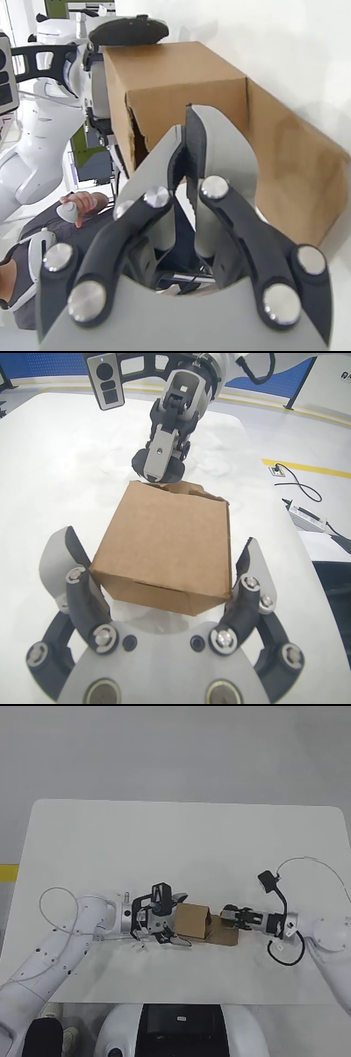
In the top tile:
Please compare the point at (123, 55) and the carton at (192, 77) and say which is nearer to the camera.
carton at (192, 77)
At what distance from the camera does the point at (0, 199) appear, in centimeters?
52.2
If I'm looking through this camera, how far away is the point at (153, 4), in centimeters?
29.0
I need to know which of the point at (323, 164) and the point at (337, 347) is farther from the camera.
point at (337, 347)
